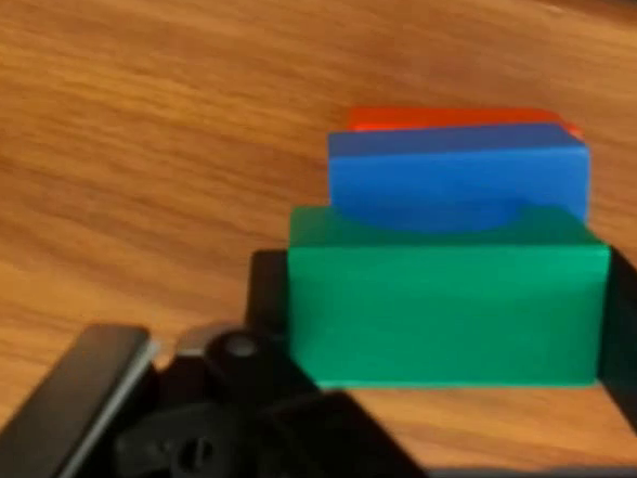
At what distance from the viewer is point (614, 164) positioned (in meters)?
0.258

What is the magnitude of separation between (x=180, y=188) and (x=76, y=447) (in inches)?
6.37

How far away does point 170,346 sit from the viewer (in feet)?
0.873

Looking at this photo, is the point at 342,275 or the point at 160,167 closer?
the point at 342,275

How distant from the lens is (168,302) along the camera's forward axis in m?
0.261

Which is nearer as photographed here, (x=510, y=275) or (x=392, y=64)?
(x=510, y=275)

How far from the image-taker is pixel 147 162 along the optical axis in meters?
0.251

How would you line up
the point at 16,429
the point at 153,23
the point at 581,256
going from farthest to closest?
the point at 153,23, the point at 581,256, the point at 16,429

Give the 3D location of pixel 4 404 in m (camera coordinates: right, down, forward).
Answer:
(-0.107, 0.057, 0.273)

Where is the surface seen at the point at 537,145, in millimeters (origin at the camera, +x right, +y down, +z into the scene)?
(48, -20, 173)

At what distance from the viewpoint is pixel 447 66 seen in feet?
0.820

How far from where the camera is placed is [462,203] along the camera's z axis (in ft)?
0.571

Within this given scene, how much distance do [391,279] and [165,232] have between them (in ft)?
0.396

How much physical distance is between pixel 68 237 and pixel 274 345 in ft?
0.501

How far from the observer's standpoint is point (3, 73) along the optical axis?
9.54 inches

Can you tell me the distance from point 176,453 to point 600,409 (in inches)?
7.81

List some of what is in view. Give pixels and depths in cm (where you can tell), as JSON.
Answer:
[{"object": "blue block", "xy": [459, 169], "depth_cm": 17.1}, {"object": "table", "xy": [48, 29], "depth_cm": 23.9}, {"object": "red block", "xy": [453, 117]}, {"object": "green block", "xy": [450, 306], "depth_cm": 15.6}]

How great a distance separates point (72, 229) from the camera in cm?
25.5
